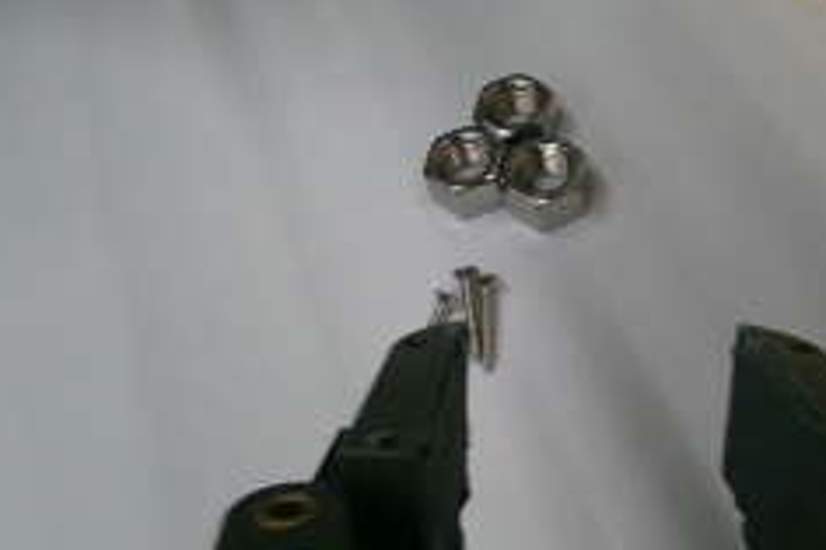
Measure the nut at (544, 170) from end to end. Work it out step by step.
True size ≈ 2.4 cm
Opposite edges: (544, 138), (544, 229)
Apparent size = 229 − 138 = 91 px
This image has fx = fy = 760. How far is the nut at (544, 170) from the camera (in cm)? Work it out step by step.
Depth = focal length × true size ÷ apparent size = 760 × 2.4 ÷ 91 = 20.0 cm
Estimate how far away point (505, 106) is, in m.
0.21
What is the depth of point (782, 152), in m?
0.20
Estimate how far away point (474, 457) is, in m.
0.18
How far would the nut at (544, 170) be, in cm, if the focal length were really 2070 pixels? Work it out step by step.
Depth = focal length × true size ÷ apparent size = 2070 × 2.4 ÷ 91 = 54.6 cm
